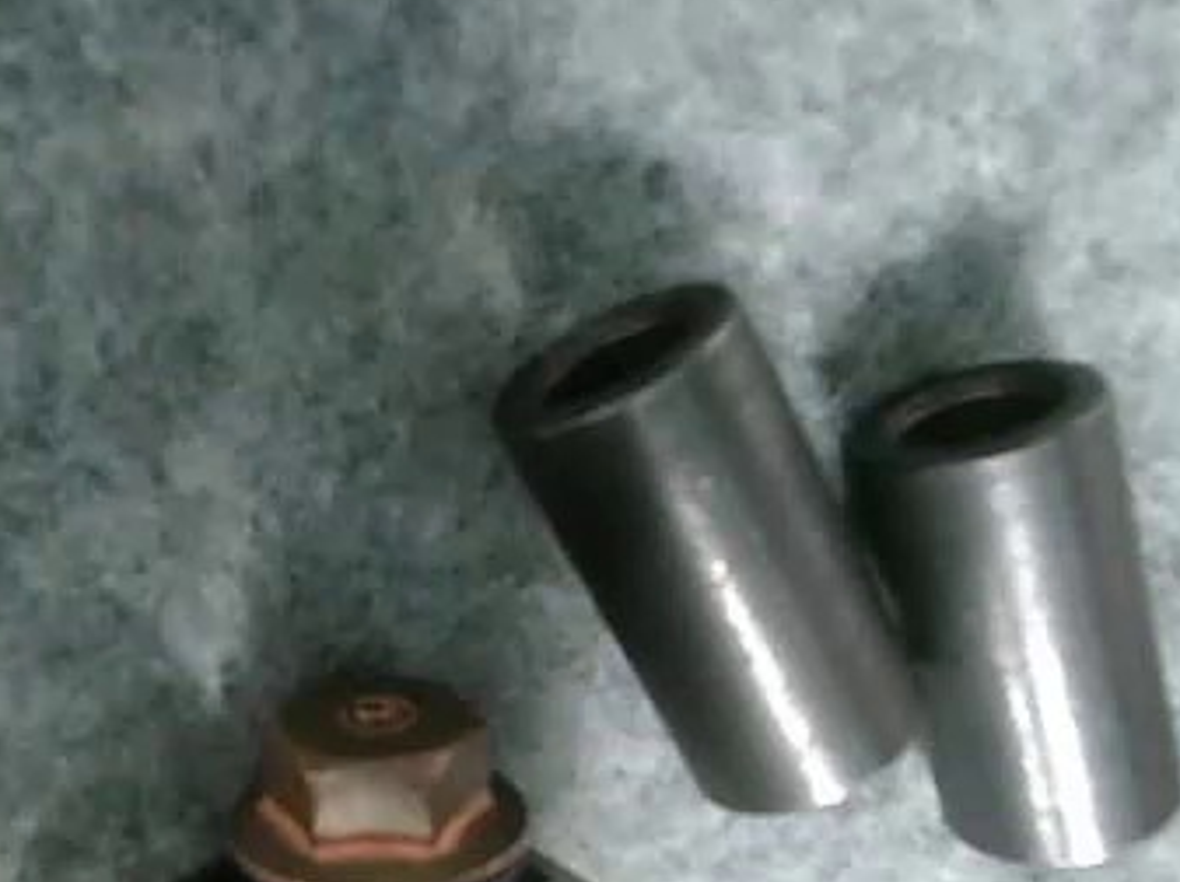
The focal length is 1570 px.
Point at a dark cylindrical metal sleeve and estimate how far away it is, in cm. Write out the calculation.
Position in the image: (649, 432)
Endpoints: (596, 320), (836, 799)
Size in the image = √((836 − 596)² + (799 − 320)²) = 536 px
Actual size ≈ 3.7 cm
Depth = focal length × actual size / size in the image = 1570 × 3.7 / 536 = 10.8 cm
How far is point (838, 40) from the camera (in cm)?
10.9
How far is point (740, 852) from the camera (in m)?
0.13
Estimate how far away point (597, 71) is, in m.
0.11
